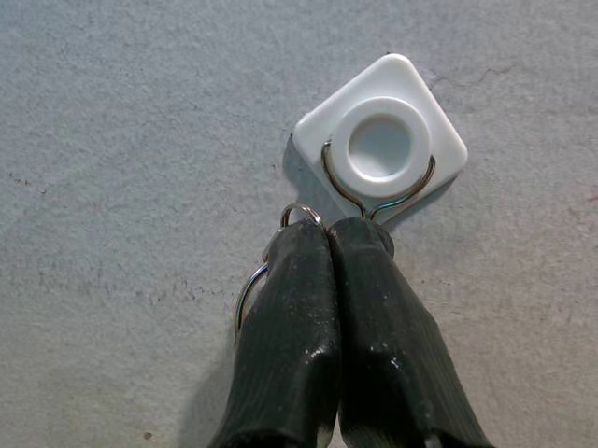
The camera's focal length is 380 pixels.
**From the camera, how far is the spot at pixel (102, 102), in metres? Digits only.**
0.127

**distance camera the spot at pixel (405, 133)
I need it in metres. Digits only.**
0.109

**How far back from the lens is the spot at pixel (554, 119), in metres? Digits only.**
0.108

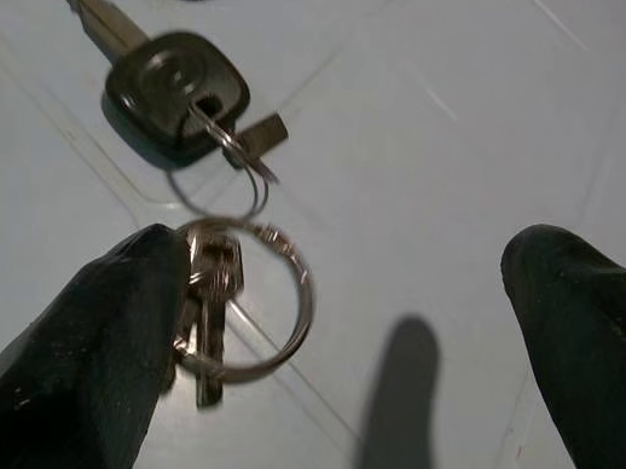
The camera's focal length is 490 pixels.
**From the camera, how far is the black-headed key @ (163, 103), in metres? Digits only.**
0.119

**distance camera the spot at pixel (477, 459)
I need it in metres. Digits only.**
0.126

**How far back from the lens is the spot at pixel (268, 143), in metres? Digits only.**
0.136

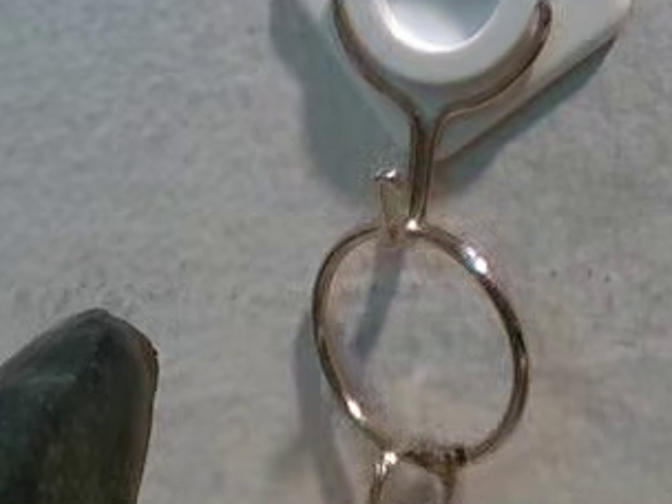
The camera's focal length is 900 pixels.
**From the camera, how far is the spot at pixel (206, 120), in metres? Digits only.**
0.157

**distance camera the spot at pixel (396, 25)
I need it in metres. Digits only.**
0.133

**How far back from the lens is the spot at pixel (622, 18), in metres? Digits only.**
0.126

